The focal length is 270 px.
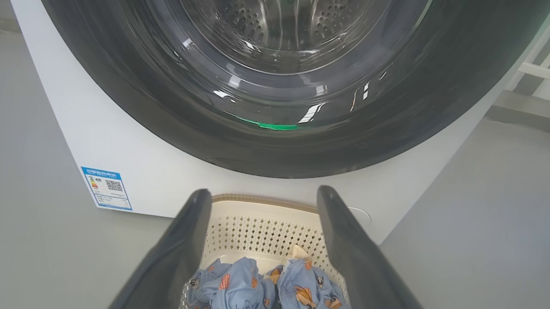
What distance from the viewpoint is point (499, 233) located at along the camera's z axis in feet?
2.153

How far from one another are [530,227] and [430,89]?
693 millimetres

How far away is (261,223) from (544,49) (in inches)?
54.63

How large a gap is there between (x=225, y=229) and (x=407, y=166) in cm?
31.3

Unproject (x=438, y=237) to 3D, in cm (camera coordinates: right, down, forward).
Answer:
(36.9, 18.7, 61.6)

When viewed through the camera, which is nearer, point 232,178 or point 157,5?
point 157,5

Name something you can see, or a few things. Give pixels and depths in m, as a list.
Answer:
- door [103, 65]: 0.279 m
- basket [261, 224]: 0.477 m

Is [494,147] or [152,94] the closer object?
[152,94]

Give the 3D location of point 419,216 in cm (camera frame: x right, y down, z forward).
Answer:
(34.6, 14.9, 65.3)

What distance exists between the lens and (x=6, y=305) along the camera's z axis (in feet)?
1.234

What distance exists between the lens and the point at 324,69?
336 mm

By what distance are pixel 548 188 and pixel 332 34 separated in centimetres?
97.1

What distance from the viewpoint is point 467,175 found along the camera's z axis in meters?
0.810

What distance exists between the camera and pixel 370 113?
1.015 feet

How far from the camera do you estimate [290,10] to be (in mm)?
313

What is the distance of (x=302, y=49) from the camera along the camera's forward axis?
0.337 meters

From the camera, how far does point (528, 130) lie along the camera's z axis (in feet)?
3.654

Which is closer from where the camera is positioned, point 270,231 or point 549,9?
point 549,9
